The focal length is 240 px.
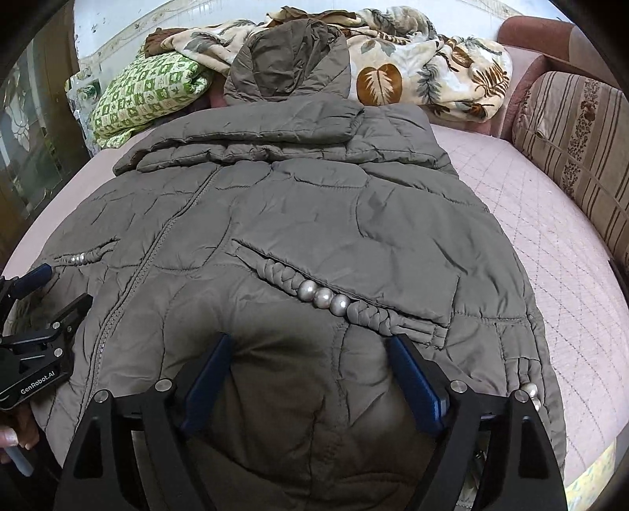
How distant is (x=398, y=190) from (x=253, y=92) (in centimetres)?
42.7

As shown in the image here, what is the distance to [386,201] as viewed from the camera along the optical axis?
167mm

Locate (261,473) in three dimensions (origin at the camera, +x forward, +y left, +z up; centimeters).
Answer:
(7.0, 2.0, -8.1)

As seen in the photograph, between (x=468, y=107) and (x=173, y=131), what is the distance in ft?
1.946

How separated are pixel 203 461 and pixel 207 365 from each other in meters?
0.044

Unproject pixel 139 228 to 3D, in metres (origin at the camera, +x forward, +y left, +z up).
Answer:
(0.175, 0.153, 0.038)

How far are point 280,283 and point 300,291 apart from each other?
0.040 ft

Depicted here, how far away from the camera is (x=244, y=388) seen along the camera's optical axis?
0.093m

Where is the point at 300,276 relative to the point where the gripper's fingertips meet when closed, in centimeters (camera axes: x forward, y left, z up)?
(0.0, 0.6, 3.3)

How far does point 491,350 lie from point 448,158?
237 mm

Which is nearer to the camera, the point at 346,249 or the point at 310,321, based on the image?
the point at 310,321

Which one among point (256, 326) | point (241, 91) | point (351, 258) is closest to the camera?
point (256, 326)

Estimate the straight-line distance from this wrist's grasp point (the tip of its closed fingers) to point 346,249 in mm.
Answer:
54

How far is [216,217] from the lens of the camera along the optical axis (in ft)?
0.560

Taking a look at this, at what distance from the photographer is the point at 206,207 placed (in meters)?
0.183

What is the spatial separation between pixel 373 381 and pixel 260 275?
0.264 feet

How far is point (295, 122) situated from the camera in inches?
9.12

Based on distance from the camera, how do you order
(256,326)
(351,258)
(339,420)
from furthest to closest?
(351,258) > (256,326) > (339,420)

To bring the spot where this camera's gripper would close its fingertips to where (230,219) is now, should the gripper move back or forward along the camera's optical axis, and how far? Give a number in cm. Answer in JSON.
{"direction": "forward", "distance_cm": 3.9}

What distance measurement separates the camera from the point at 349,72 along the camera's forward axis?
0.378 m

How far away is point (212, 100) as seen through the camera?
520 mm

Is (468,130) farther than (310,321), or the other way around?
(468,130)

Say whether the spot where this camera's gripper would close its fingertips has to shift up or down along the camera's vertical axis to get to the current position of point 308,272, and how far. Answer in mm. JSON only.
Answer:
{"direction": "up", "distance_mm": 36}

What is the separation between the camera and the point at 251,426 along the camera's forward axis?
0.082m

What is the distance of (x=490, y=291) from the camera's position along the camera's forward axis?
4.50 inches

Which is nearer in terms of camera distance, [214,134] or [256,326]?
[256,326]

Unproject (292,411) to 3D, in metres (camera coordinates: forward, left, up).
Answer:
(0.088, 0.008, -0.058)
